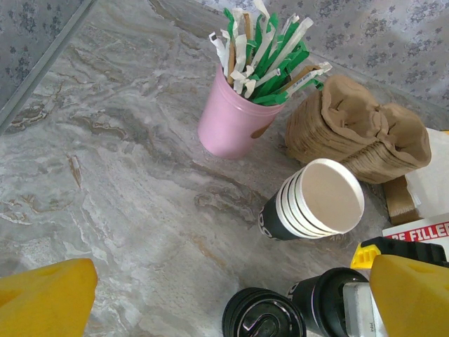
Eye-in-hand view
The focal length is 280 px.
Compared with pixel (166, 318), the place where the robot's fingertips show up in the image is higher.
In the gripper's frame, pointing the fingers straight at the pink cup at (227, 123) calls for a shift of 0.5 centimetres left and 4.0 centimetres down.
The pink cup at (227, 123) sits 39.5 centimetres from the camera.
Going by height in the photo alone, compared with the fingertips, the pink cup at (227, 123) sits higher.
